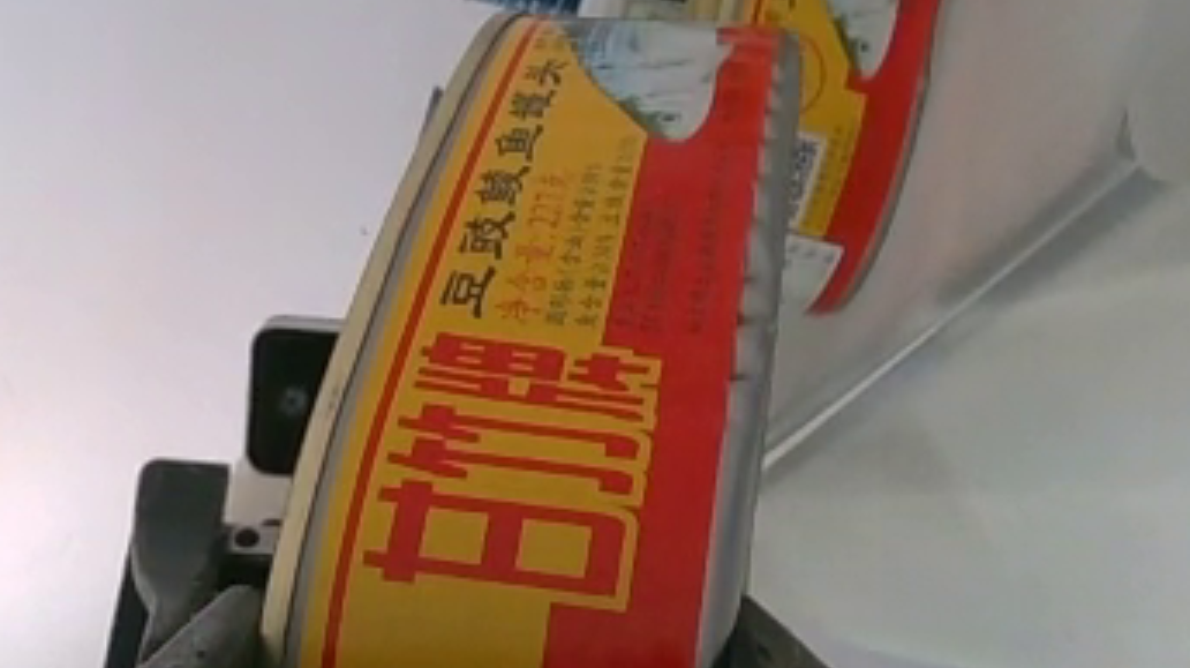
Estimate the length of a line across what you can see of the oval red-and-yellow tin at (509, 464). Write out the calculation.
Real span ~ 4.4 cm
Edges: (311, 433), (752, 502)
Apparent span = sqrt((752 - 311)**2 + (502 - 433)**2) = 446 px
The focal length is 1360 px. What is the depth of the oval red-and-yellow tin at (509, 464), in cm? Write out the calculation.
Depth = focal length * real span / apparent span = 1360 * 4.4 / 446 = 13.4 cm
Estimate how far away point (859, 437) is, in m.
0.278
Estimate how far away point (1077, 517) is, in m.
0.297
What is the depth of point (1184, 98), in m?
0.138
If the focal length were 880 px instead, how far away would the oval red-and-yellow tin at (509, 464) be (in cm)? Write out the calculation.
Depth = focal length * real span / apparent span = 880 * 4.4 / 446 = 8.7 cm
